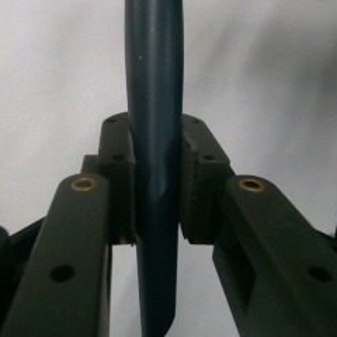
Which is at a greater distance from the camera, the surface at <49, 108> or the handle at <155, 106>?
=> The surface at <49, 108>
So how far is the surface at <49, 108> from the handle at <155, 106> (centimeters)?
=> 13.9 cm
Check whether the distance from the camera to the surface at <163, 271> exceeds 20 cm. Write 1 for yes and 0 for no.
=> 0
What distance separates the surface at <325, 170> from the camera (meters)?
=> 0.220 m
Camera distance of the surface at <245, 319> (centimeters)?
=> 7.2 cm
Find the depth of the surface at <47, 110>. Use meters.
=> 0.200 m
